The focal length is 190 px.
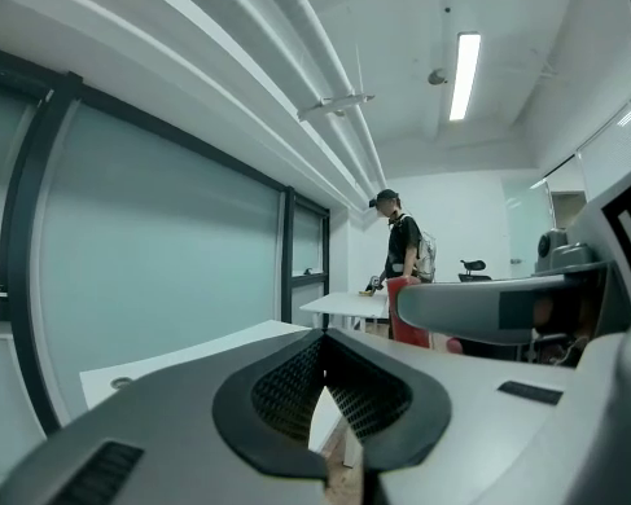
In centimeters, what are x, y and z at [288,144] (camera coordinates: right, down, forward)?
(-20.4, -78.1, 129.0)

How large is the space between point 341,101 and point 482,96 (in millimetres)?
2936

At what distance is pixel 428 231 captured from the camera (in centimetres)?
294.9

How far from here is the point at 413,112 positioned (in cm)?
238.8

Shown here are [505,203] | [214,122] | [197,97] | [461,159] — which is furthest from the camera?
[461,159]

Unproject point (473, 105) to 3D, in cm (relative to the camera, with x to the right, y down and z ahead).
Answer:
(250.3, -230.7, 206.0)

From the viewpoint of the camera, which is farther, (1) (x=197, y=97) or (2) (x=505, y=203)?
(2) (x=505, y=203)

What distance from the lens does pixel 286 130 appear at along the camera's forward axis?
1222mm

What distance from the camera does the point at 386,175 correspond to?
3.290 meters

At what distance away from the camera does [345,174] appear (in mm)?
2027

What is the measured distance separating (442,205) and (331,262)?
2.144 meters

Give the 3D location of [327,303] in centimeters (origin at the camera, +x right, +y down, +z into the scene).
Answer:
(9.5, 42.8, 161.1)

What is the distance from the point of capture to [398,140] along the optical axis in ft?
10.465

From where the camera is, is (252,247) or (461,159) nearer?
(252,247)

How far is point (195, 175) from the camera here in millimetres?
999

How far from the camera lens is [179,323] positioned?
3.068ft

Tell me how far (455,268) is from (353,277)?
173.2cm

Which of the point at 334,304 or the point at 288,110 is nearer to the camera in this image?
the point at 288,110

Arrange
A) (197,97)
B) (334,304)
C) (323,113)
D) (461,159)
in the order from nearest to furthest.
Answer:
1. (197,97)
2. (323,113)
3. (334,304)
4. (461,159)

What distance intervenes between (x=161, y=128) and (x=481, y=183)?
13.194 ft

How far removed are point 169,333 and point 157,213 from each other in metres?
0.623

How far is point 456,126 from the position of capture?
2.670m

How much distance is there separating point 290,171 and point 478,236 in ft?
10.025
